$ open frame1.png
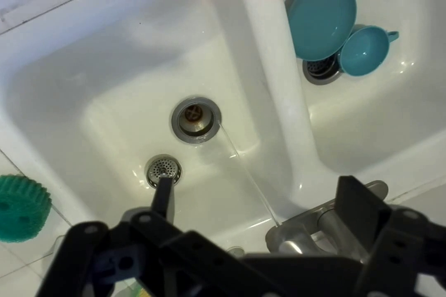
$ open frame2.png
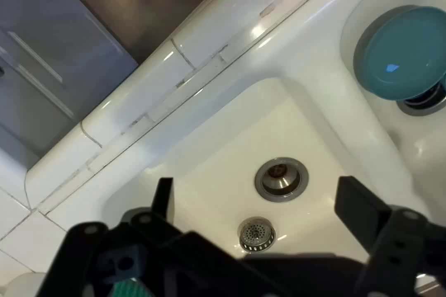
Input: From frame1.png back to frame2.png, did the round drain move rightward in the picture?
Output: yes
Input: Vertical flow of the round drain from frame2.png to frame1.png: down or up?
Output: up
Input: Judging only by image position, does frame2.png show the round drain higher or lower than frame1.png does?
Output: lower
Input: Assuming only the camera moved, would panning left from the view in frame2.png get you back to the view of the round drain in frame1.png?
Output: no
